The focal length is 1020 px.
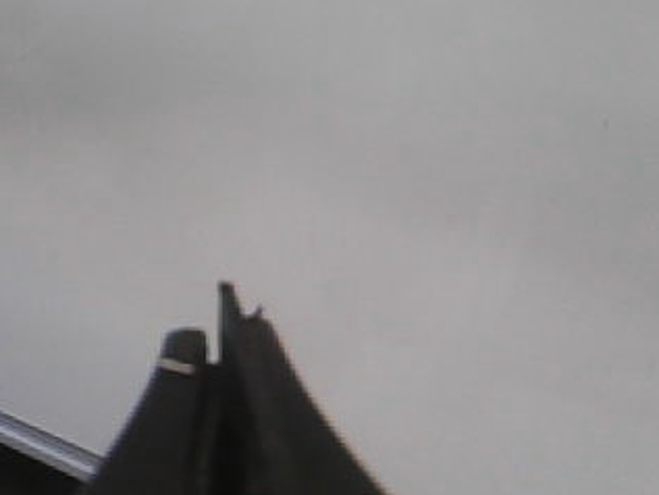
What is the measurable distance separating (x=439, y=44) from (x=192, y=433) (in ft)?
1.07

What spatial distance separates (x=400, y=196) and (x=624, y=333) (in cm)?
9.6

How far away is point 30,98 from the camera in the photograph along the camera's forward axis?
1.644 feet

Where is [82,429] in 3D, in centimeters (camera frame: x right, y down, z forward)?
(-13.0, 9.5, 54.3)

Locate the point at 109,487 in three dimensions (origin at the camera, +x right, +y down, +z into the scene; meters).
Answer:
(-0.017, 0.019, 0.082)

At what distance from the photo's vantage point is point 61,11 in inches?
18.82

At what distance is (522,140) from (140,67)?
0.18 metres

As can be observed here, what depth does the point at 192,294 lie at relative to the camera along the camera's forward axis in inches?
19.09

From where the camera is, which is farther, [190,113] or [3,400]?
[3,400]

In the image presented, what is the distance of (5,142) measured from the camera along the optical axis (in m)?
0.52

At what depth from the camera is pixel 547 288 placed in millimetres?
406

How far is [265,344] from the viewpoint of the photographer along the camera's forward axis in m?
0.11

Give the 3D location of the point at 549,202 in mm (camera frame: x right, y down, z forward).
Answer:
(81, -17, 396)

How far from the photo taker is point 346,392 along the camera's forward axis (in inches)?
18.12

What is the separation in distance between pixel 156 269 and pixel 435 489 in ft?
0.52

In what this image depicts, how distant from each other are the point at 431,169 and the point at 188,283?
13.8 centimetres

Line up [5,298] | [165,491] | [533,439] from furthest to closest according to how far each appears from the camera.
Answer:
[5,298] > [533,439] > [165,491]

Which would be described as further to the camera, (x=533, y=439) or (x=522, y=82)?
(x=533, y=439)

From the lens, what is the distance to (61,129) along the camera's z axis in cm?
49.7

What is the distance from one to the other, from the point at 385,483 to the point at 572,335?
0.11 meters

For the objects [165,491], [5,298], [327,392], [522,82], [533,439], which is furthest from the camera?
[5,298]

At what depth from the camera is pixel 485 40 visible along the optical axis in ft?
1.27

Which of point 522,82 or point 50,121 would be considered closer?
point 522,82
